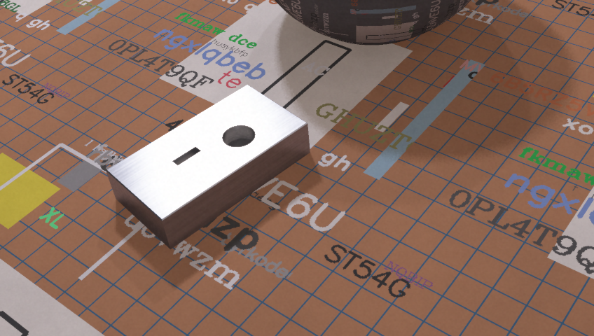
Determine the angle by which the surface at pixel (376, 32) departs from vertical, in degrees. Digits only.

33

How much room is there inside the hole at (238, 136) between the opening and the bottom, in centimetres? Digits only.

0.9

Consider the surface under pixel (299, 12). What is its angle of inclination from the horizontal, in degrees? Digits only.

66

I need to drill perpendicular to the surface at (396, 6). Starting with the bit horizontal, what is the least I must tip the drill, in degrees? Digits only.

13

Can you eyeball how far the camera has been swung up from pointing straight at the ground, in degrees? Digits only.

46

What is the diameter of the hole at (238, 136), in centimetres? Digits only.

1.6

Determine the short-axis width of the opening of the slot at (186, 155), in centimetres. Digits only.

0.4

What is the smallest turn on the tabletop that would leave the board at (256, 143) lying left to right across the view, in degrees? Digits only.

43

